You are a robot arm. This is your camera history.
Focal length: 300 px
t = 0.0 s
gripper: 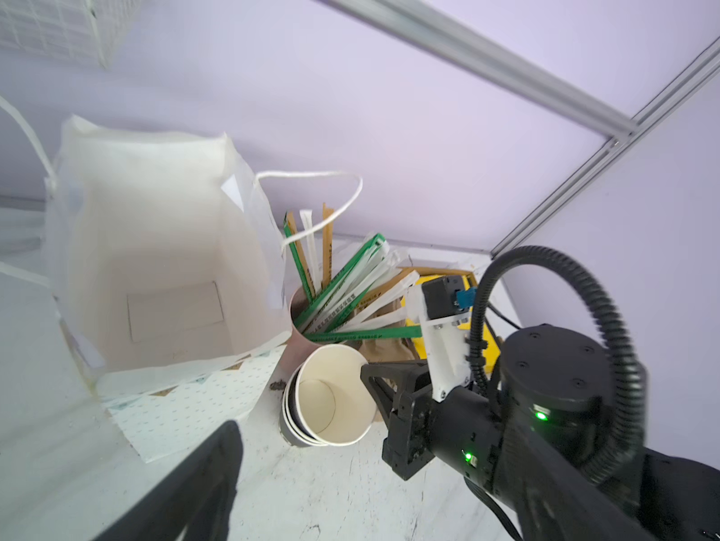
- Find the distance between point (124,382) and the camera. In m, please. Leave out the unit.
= 0.178
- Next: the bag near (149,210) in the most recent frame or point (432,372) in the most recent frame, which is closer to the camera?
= point (432,372) in the most recent frame
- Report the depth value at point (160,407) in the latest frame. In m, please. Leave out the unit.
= 0.242
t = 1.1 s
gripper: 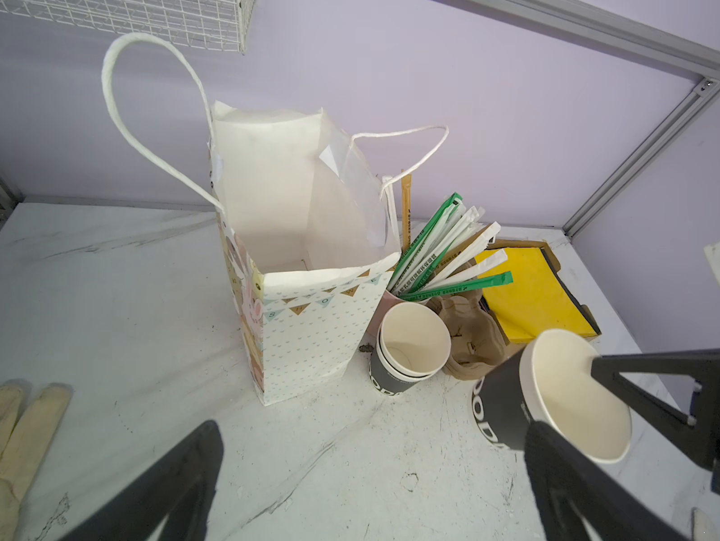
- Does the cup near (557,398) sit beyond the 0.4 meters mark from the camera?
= no
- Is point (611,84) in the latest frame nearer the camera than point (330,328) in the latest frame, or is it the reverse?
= point (330,328) in the latest frame
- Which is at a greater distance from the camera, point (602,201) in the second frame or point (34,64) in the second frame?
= point (602,201) in the second frame
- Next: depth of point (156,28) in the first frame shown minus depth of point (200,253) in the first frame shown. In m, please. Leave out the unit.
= -0.087
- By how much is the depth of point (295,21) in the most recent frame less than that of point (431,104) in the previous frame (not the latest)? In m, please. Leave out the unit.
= 0.070
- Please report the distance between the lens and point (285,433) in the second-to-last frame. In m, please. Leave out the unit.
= 0.390
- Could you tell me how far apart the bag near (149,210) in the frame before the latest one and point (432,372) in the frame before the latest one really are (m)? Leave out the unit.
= 0.331
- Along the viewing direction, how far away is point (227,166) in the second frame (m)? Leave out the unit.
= 0.356
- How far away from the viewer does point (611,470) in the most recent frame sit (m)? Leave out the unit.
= 0.446
